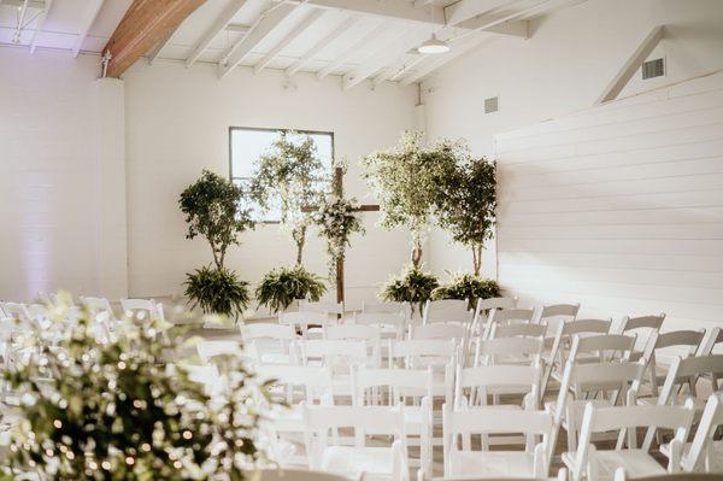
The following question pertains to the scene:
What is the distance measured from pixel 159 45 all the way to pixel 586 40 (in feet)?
21.3

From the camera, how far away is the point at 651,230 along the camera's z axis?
791 cm

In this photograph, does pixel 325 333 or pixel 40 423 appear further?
pixel 325 333

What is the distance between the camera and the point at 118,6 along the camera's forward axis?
9.57m

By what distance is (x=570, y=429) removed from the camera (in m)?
3.26

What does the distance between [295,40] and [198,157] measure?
258cm

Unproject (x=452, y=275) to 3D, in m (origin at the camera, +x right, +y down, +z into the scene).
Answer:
(1.19, 0.46, 9.66)

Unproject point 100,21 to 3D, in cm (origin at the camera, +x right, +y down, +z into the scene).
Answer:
(-358, -301, 1013)

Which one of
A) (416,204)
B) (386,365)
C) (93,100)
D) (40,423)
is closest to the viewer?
(40,423)

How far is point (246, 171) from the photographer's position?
42.5 feet

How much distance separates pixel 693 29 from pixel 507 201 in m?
3.02

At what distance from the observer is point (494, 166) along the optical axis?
10.1 metres

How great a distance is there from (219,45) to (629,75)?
6.40 m

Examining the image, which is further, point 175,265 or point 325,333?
point 175,265

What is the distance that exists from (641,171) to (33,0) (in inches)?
299

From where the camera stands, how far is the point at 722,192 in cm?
715

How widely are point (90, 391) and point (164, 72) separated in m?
11.6

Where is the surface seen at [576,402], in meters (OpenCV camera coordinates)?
(1.18, 0.89, 4.07)

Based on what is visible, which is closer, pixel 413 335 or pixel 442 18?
pixel 413 335

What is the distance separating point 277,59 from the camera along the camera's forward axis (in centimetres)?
1288

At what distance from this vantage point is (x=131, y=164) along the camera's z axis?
1202 cm

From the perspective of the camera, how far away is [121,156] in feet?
38.2

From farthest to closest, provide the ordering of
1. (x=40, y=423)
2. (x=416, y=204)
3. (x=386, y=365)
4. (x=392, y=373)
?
(x=416, y=204)
(x=386, y=365)
(x=392, y=373)
(x=40, y=423)
